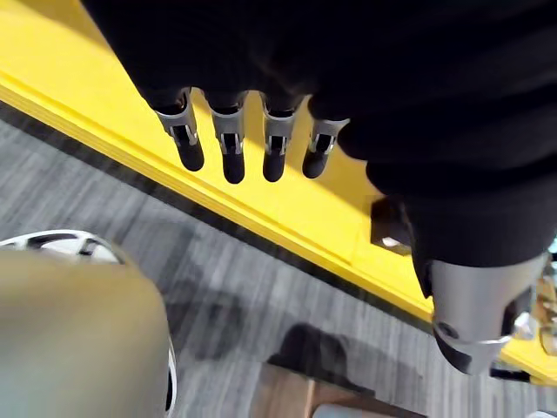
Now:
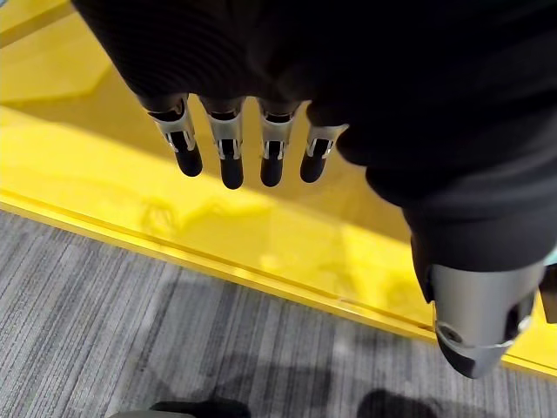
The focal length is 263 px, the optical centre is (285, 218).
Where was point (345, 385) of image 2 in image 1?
[278, 315]
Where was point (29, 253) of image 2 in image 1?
out of view
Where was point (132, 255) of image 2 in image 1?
[99, 175]
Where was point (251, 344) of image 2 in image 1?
[203, 272]
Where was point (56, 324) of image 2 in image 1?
[13, 224]
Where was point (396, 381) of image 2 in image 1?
[317, 318]
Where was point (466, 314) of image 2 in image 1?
on the gripper
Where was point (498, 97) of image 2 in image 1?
on the gripper
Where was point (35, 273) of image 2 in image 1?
out of view
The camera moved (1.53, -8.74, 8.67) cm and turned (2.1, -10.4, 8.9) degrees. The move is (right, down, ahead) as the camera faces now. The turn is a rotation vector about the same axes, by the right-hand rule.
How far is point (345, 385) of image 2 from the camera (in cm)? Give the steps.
Same point in image 1: (278, 315)
Lens distortion: small
With the camera's turn undone = (278, 315) rotated by (-2.1, 10.4, -8.9) degrees = (343, 324)
Shift in y = 324 - 385 = -61 px
Pixels from centre = 324 - 218 = 106 px
Depth = (focal length * move down - pixels from centre * move ahead) / shift = (263 * (-8.74) - 106 * 8.67) / (-61) = (-2298.62 - 919.02) / (-61) = -3217.64 / (-61) = 52.7 cm
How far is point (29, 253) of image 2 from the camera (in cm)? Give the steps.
Same point in image 1: out of view, so can't triangulate
Depth ≈ 49.5 cm
